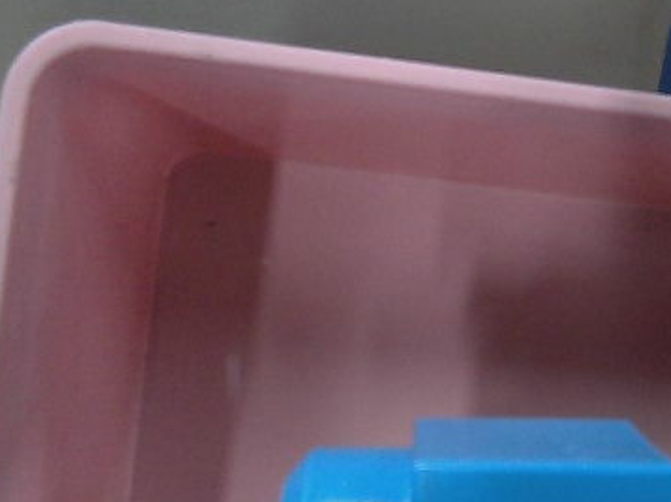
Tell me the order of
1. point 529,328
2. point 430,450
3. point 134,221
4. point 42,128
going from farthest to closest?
point 529,328 → point 134,221 → point 42,128 → point 430,450

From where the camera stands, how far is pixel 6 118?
0.15 m

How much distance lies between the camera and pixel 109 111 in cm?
18.1

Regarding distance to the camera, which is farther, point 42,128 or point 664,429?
point 664,429

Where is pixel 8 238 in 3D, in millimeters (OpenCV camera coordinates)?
(-54, -2, 148)

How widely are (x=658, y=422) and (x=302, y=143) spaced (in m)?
0.13

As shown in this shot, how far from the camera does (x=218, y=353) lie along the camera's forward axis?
0.25 metres

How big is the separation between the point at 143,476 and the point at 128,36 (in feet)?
0.47

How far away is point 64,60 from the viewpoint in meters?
0.15

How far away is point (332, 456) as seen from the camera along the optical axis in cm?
14.0

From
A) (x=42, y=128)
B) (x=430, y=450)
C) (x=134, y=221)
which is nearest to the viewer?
(x=430, y=450)

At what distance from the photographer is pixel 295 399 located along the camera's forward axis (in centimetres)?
25.0

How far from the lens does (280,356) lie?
9.81 inches

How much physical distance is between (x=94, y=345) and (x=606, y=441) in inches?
4.90

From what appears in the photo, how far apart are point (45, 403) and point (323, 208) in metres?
0.10

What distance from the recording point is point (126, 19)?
248mm

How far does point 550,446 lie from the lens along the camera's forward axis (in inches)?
4.91

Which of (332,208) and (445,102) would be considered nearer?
(445,102)

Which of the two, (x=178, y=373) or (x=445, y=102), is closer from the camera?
(x=445, y=102)

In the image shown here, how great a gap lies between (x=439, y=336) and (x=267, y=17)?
0.340 feet

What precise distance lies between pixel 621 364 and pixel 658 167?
78 mm

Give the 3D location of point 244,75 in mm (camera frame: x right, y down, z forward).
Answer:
(-16, -31, 155)

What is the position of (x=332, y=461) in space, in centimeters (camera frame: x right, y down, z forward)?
(0.0, 3.3, 13.8)
